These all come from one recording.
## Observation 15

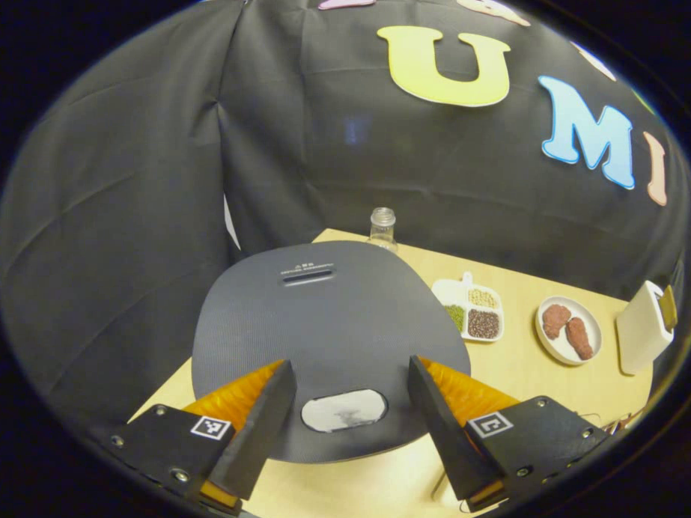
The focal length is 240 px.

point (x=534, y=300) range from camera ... 46.7 cm
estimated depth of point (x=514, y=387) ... 28.5 cm
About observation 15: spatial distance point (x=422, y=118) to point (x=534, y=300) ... 59.7 cm
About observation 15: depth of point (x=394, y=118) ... 50.2 cm
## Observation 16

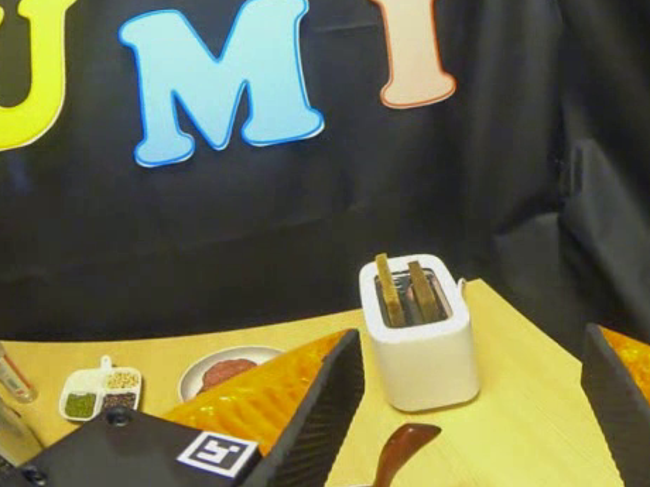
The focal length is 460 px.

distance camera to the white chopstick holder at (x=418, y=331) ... 50.1 cm
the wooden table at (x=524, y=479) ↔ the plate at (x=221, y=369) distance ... 47.0 cm
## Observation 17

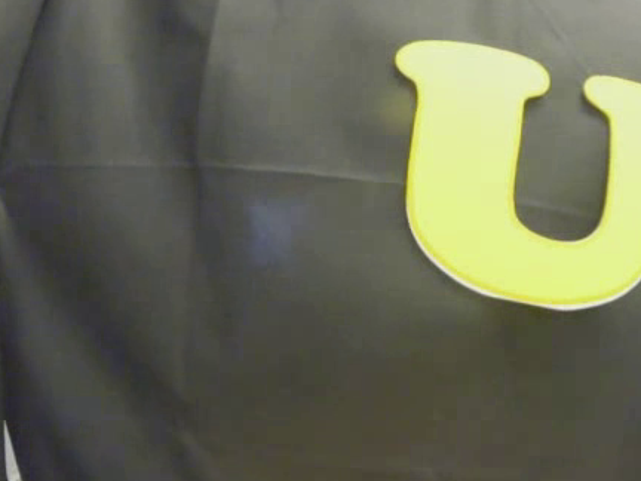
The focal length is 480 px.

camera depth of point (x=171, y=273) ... 59.9 cm
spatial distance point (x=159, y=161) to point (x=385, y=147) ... 28.0 cm
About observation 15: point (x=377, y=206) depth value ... 66.6 cm
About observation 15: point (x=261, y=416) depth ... 8.2 cm
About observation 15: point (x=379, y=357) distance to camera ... 17.0 cm
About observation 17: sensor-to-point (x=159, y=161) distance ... 58.5 cm
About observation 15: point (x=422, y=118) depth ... 47.9 cm
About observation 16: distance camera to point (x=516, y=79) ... 87.3 cm
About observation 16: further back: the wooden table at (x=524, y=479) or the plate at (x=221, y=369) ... The plate
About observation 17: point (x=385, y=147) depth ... 55.7 cm
